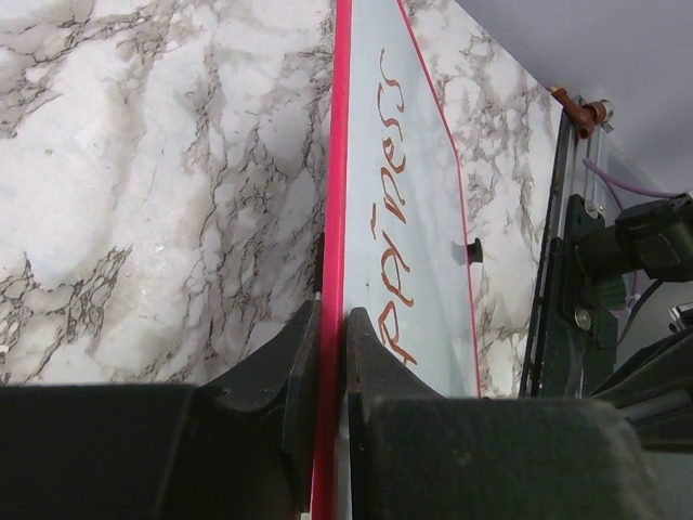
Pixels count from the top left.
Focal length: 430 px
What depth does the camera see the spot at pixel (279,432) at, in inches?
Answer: 2.7 in
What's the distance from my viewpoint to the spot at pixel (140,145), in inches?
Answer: 12.3 in
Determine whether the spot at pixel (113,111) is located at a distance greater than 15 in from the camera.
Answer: No
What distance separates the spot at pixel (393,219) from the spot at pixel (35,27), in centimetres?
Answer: 29.9 cm
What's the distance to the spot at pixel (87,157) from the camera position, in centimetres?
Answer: 29.1 cm
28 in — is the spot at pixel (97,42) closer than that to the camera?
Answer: Yes
